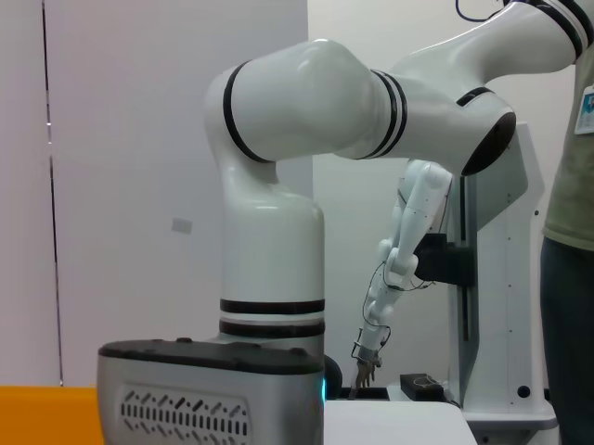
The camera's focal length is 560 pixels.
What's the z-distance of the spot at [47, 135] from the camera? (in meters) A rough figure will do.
Around 0.87 m
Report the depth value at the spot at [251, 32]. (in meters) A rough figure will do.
Around 0.85 m
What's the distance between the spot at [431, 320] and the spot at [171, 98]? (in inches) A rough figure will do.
Around 83 in
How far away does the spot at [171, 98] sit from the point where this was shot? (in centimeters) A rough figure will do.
Around 86 cm
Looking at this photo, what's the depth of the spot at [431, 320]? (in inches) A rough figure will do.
Around 106 in
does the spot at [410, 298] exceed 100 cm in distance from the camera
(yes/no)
Yes
